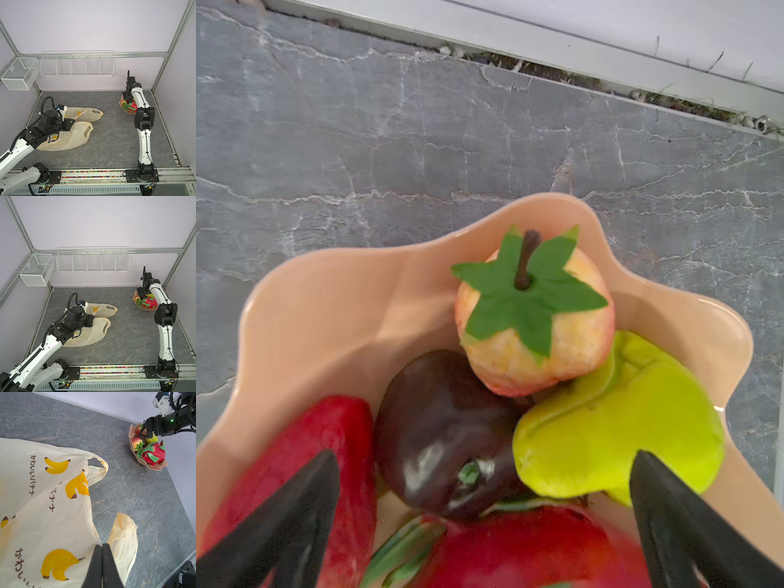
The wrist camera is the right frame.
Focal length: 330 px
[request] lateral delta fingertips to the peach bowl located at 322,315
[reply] left 5.5 cm
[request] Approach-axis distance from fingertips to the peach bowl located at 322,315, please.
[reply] 3.8 cm
